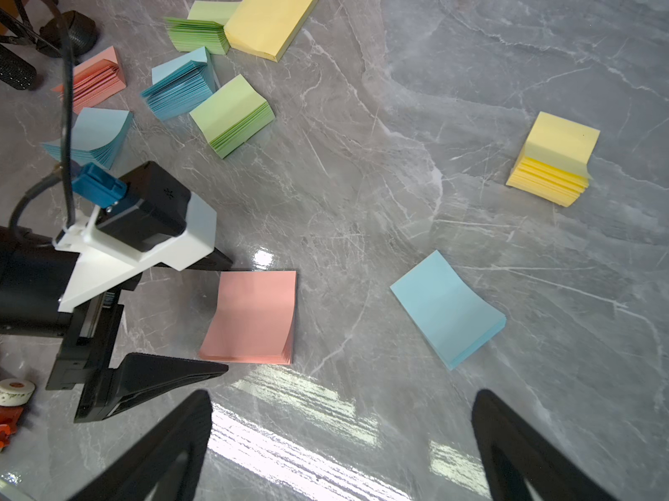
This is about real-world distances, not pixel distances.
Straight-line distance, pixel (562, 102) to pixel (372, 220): 21.5 centimeters.
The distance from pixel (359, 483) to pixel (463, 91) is 35.1 centimeters.
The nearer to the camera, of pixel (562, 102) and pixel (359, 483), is pixel (359, 483).
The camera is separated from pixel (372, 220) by 27.2 centimeters.
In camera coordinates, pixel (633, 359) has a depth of 20.5 centimeters.
